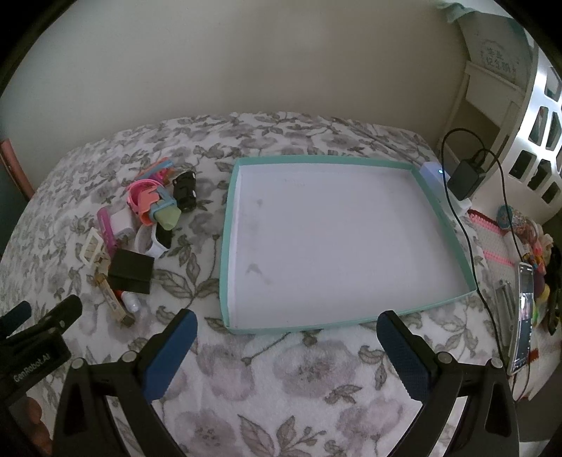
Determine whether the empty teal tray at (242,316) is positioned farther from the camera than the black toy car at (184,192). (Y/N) N.
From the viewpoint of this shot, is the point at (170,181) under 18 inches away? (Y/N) Y.
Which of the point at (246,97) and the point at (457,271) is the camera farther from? The point at (246,97).
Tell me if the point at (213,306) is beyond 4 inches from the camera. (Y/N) Y.
